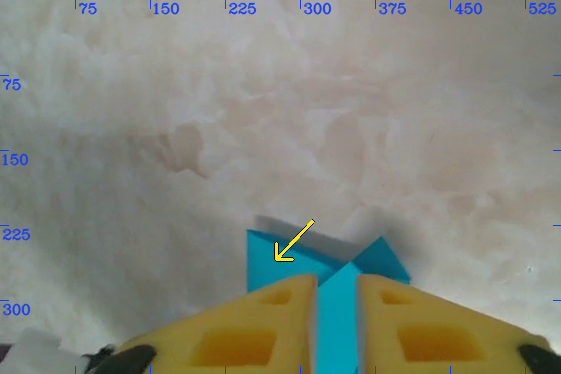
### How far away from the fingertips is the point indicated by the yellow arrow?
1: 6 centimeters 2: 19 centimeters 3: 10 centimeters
3

